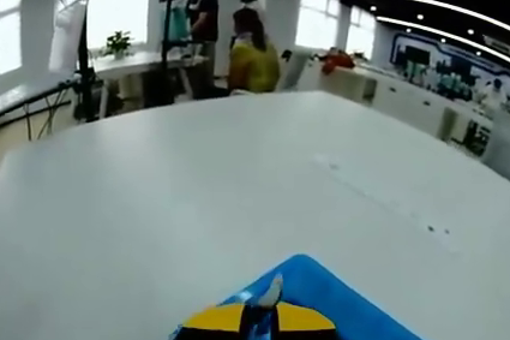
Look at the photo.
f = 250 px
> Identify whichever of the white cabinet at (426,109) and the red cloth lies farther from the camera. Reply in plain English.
The red cloth, by depth.
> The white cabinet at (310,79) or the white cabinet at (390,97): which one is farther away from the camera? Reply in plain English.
The white cabinet at (310,79) sits farther back.
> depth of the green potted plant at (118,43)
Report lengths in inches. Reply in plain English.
It's about 90.6 inches away.
